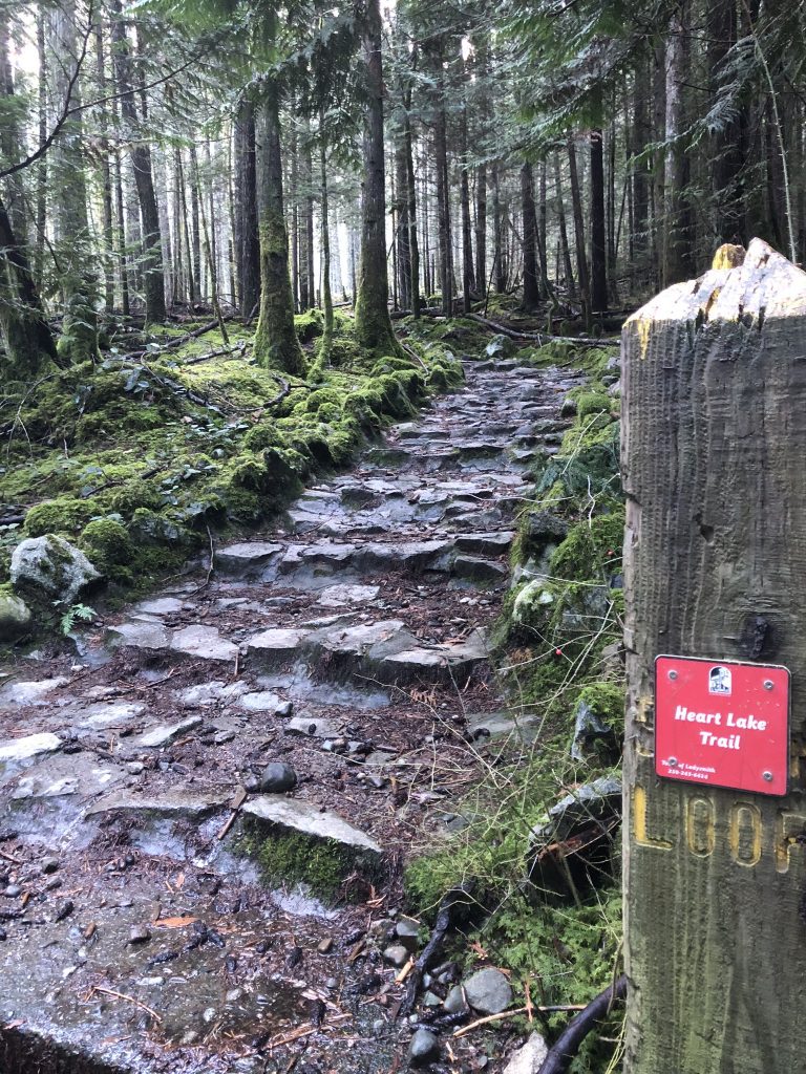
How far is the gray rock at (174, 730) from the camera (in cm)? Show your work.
Edges: (141, 747), (199, 715)
Real size: about 38.6 cm
Size in the image = sqrt((199 - 141)^2 + (747 - 715)^2) = 66 px
Focal length: about 700 px
Depth = focal length * real size / size in the image = 700 * 38.6 / 66 = 409.4 cm
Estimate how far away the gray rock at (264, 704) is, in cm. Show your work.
Edges: (238, 699), (292, 706)
Real size: about 33.9 cm
Size in the image = sqrt((292 - 238)^2 + (706 - 699)^2) = 54 px
Depth = focal length * real size / size in the image = 700 * 33.9 / 54 = 439.4 cm
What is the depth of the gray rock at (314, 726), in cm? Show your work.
Edges: (286, 724), (336, 730)
Real size: about 28.7 cm
Size in the image = sqrt((336 - 286)^2 + (730 - 724)^2) = 50 px
Depth = focal length * real size / size in the image = 700 * 28.7 / 50 = 401.8 cm
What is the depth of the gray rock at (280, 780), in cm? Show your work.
Edges: (259, 781), (297, 781)
Real size: about 18.7 cm
Size in the image = 297 - 259 = 38 px
Depth = focal length * real size / size in the image = 700 * 18.7 / 38 = 344.5 cm
